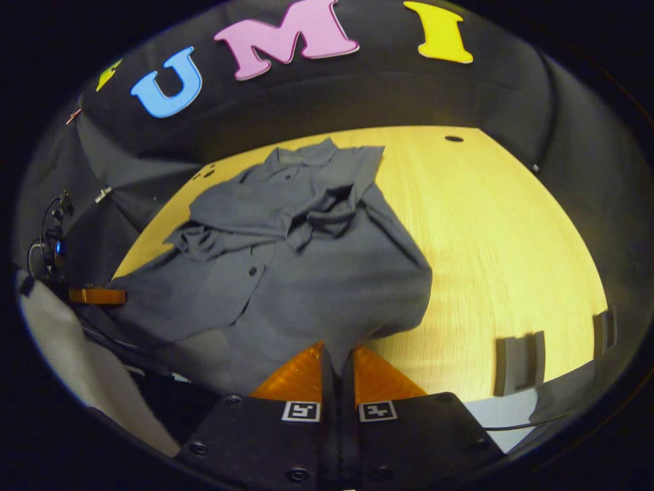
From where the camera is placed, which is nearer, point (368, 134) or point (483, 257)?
point (483, 257)

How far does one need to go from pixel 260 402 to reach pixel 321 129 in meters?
0.76

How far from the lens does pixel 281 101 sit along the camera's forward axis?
517 mm

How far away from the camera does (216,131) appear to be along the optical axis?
617 millimetres

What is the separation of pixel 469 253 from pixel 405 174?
225mm

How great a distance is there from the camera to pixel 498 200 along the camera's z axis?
0.913 ft

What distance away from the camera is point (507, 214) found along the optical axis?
0.25 m

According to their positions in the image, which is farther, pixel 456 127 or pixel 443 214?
pixel 456 127

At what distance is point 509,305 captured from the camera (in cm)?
16.4

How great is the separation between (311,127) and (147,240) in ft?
2.14

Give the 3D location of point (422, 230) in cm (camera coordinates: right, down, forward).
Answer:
(12.7, -2.3, 27.3)

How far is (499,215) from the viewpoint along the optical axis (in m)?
0.26

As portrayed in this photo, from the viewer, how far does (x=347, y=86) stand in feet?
1.51

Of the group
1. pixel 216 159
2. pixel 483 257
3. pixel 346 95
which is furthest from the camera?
pixel 216 159

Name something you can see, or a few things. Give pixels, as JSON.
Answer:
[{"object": "shirt", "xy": [307, 272]}]

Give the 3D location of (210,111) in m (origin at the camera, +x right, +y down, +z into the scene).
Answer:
(-0.394, -0.510, 0.522)

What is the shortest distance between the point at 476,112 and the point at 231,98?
0.77 metres

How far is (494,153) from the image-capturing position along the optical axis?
38.1cm
